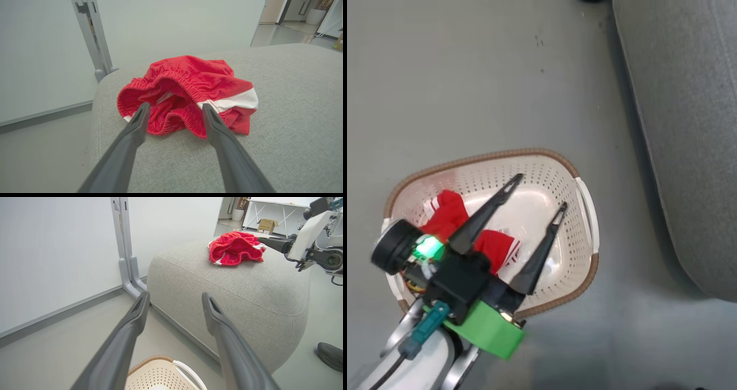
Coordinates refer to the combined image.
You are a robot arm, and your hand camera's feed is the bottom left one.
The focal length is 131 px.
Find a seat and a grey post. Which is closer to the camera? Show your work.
Seat: at (241, 285), depth ~ 35.8 cm
Grey post: at (125, 245), depth ~ 68.6 cm
Depths: 35.8 < 68.6
Answer: seat
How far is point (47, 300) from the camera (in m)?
0.527
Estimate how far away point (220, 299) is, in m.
0.363
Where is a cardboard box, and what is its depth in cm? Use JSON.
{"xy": [267, 225], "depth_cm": 261.0}
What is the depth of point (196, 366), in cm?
50.0
